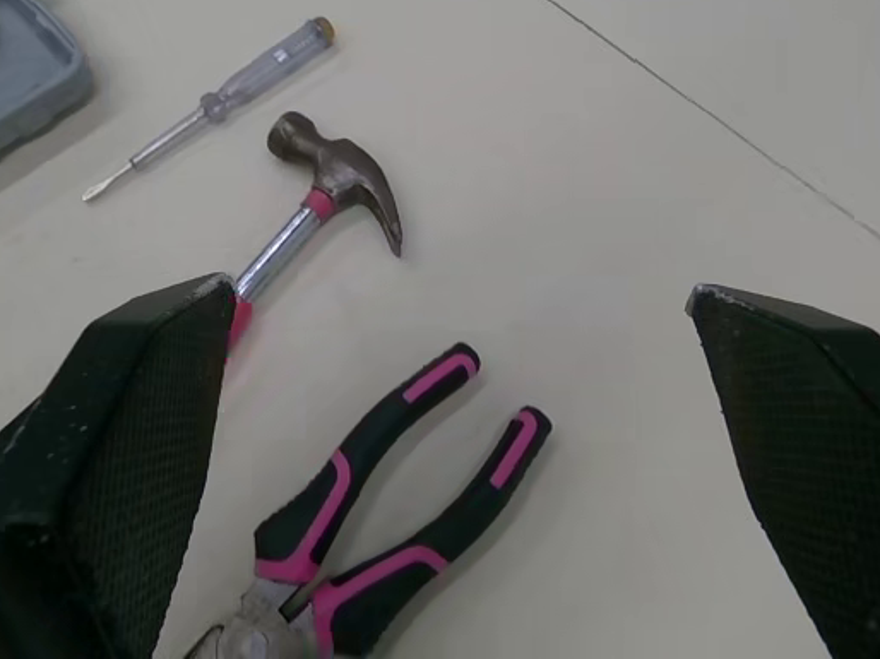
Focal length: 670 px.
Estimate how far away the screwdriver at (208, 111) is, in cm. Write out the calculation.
Physical size ≈ 13.0 cm
Edge pixels: (83, 200), (331, 25)
Size in the image = √((331 - 83)² + (200 - 25)²) = 304 px
Distance = focal length × physical size / size in the image = 670 × 13.0 / 304 = 28.7 cm
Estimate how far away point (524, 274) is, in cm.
26.5
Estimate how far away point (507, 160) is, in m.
0.290
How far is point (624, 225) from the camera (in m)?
0.278
